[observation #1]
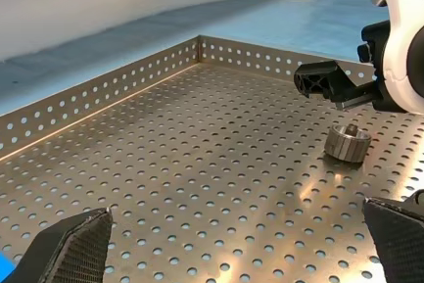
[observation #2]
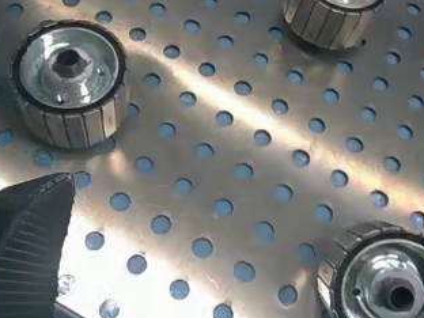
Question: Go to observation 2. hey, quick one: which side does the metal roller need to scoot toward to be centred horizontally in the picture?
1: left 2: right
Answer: 2: right

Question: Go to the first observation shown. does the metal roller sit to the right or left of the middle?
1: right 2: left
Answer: 1: right

